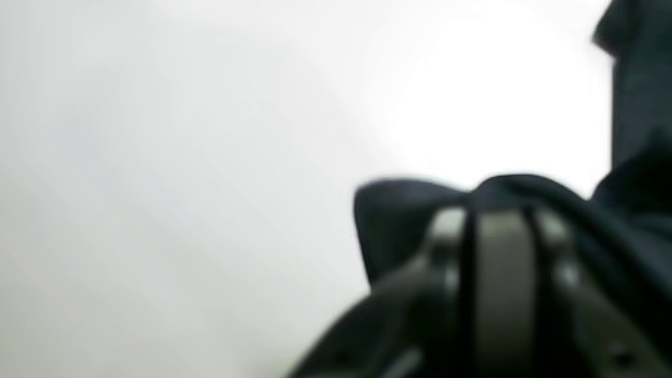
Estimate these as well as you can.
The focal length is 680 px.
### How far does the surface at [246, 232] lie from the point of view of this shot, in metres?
About 0.284m

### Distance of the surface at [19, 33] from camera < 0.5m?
Yes

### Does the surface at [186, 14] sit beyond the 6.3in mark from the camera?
Yes

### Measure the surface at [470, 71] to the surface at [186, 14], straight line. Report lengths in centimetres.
About 12.6cm

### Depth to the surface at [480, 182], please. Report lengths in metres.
About 0.287m

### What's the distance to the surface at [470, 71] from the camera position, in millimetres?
About 312mm

